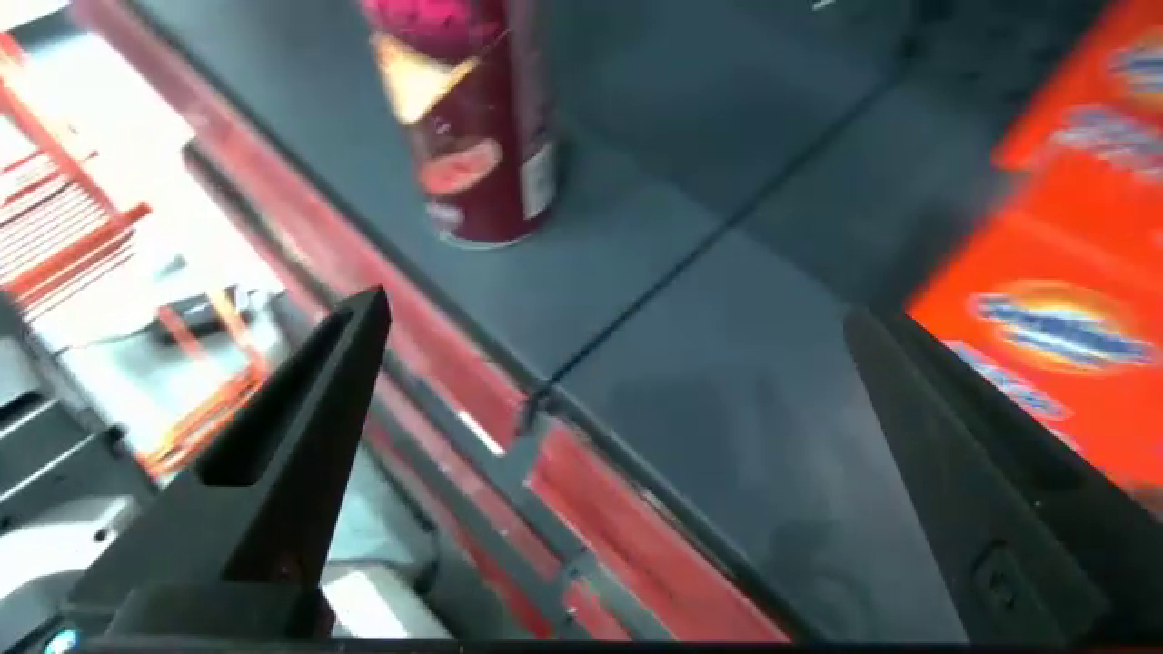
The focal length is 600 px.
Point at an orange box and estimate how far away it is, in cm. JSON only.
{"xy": [1073, 309], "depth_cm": 17.3}
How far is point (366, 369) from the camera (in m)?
0.109
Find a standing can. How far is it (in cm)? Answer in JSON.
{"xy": [464, 118], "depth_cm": 22.7}
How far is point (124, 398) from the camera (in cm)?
132.9
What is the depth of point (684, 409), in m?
0.244
